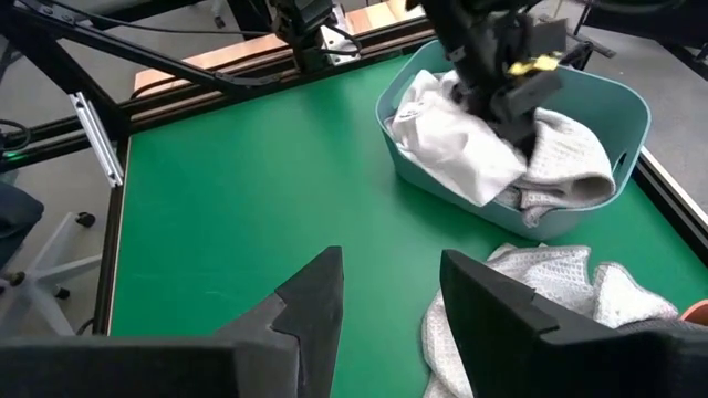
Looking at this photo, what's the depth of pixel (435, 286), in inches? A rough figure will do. 17 inches
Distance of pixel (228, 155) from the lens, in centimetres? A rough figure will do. 60 centimetres
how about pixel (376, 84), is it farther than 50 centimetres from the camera Yes
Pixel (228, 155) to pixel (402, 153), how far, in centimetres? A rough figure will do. 32 centimetres
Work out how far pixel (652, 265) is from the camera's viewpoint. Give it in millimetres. 414 millimetres
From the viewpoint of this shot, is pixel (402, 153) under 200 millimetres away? No
